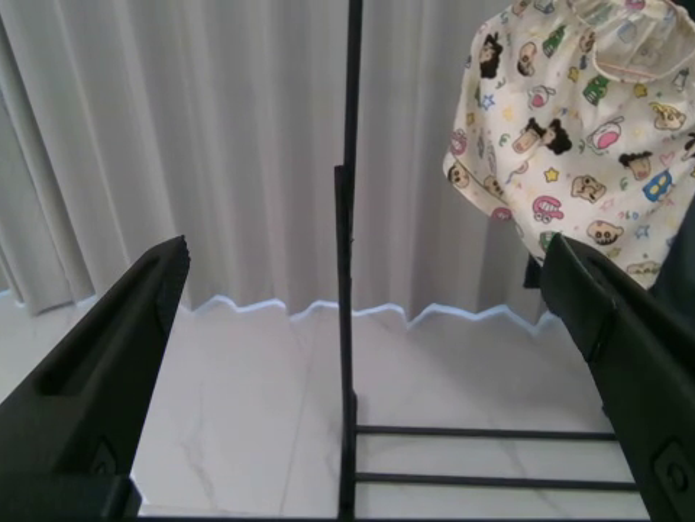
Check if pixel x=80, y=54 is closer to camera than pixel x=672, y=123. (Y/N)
N
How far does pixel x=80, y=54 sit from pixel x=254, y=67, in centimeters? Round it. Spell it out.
forty-eight centimetres
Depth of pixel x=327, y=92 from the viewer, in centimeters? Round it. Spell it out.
one hundred thirty-seven centimetres
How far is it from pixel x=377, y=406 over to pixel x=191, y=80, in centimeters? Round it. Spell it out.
one hundred eight centimetres
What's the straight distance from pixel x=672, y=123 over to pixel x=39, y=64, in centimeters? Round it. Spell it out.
one hundred fifty-one centimetres
